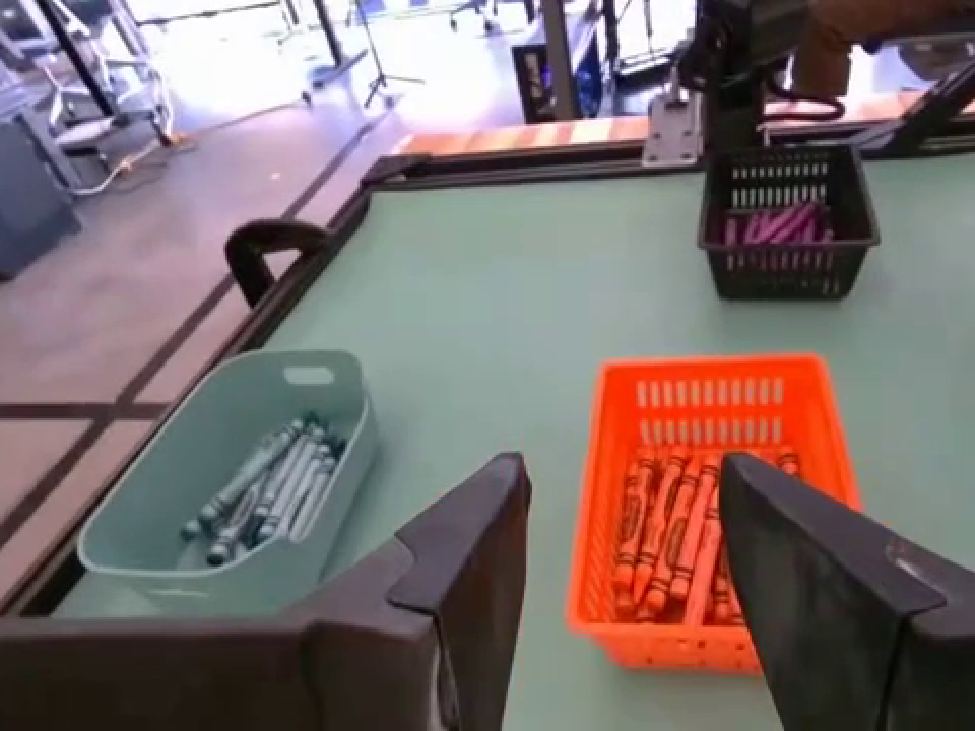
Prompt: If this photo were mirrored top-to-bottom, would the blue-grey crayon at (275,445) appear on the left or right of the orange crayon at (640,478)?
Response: Left.

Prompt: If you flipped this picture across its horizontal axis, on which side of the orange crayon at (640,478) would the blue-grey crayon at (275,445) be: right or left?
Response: Left.

